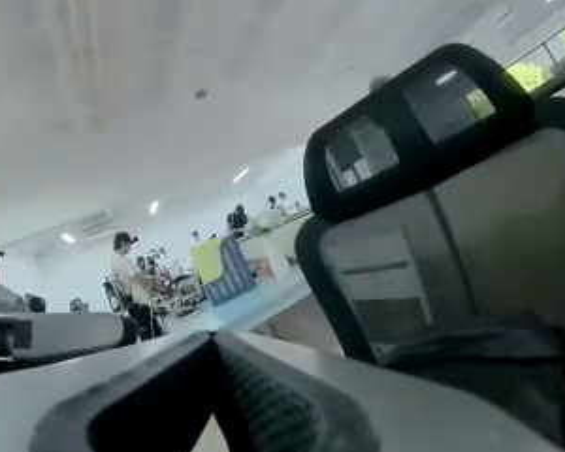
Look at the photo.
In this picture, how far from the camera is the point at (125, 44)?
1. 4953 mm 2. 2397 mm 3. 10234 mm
2
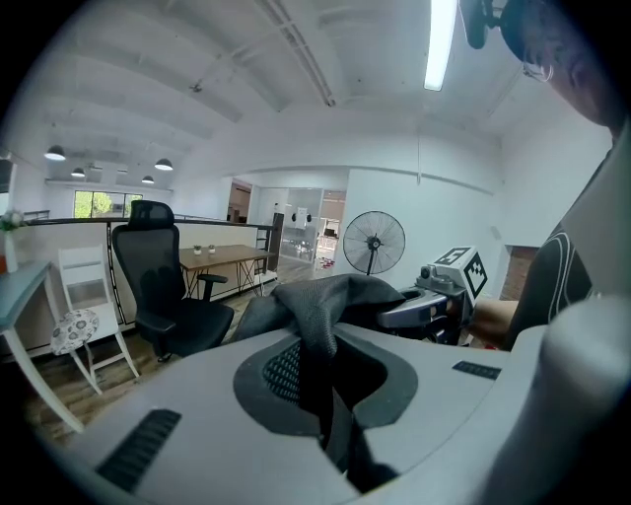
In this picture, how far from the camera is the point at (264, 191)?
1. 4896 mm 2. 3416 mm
1
